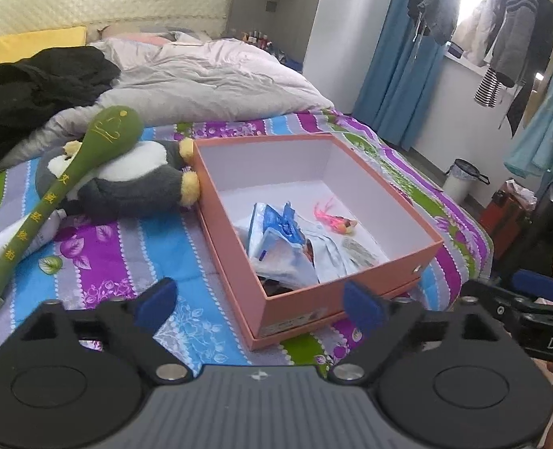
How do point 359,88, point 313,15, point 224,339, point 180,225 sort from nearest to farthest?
1. point 224,339
2. point 180,225
3. point 313,15
4. point 359,88

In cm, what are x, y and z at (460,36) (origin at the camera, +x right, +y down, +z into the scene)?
(101.7, -99.8, 115.7)

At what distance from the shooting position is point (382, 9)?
1.808 metres

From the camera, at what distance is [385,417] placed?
47 millimetres

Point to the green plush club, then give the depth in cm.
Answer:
[45,210], 35.1 cm

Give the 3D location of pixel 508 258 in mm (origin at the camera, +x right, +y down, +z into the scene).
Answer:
(1315, 208, 1316)

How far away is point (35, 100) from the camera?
47.3cm

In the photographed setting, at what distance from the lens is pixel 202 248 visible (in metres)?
0.472

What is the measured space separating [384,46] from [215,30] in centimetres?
135.1

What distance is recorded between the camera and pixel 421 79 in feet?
6.233

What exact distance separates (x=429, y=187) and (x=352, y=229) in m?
0.394

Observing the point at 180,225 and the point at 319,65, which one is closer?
the point at 180,225

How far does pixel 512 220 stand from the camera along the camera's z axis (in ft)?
4.224

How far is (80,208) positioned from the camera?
1.410 feet

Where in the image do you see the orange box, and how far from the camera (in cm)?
(294, 298), 30.6 cm

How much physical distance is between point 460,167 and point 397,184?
1.477 m

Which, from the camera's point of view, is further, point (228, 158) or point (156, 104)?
point (156, 104)

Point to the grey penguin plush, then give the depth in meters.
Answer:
(129,185), 0.423 meters

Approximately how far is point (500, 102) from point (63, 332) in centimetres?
238.9

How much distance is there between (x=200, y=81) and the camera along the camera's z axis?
2.911 feet
